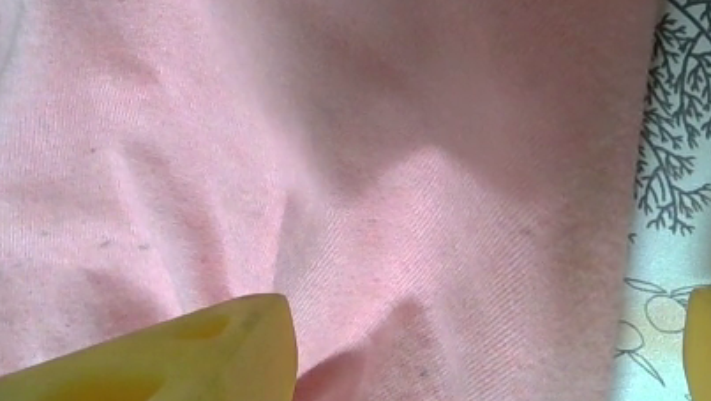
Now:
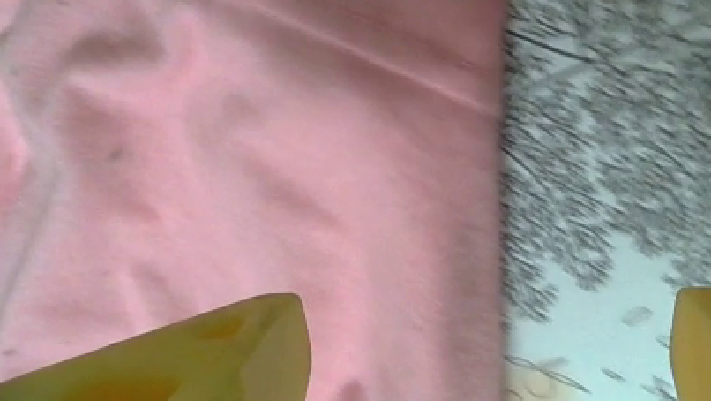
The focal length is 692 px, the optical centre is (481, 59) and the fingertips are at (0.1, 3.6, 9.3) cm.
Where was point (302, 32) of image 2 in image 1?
out of view
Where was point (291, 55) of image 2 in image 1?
out of view
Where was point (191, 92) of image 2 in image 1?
out of view
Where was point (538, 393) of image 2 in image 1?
[666, 327]
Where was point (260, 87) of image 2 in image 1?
out of view
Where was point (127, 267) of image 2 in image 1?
[118, 144]
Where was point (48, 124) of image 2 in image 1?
out of view
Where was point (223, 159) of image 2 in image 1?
out of view
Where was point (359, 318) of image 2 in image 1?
[424, 218]
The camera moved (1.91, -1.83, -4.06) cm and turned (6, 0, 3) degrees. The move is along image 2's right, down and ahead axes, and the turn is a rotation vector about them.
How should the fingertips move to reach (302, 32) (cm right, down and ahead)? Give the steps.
Match in image 1: out of view, so can't triangulate
Depth ~ 13.6 cm
Right of the camera = (x - centre x) * depth / focal length = (302 - 481) * 13.6 / 692 = -3.5 cm
Down from the camera = (y - centre y) * depth / focal length = (32 - 59) * 13.6 / 692 = -0.5 cm
From the fingertips = (right, down, depth) - fingertips = (-3.5, -0.5, 13.6) - (0.1, 3.6, 9.3) = (-3.6, -4.1, 4.3) cm
Between the fingers? no
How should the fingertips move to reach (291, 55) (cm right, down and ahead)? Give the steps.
Match in image 1: out of view, so can't triangulate
Depth ~ 13.7 cm
Right of the camera = (x - centre x) * depth / focal length = (291 - 481) * 13.7 / 692 = -3.8 cm
Down from the camera = (y - centre y) * depth / focal length = (55 - 59) * 13.7 / 692 = -0.1 cm
From the fingertips = (right, down, depth) - fingertips = (-3.8, -0.1, 13.7) - (0.1, 3.6, 9.3) = (-3.9, -3.7, 4.4) cm
Between the fingers? no
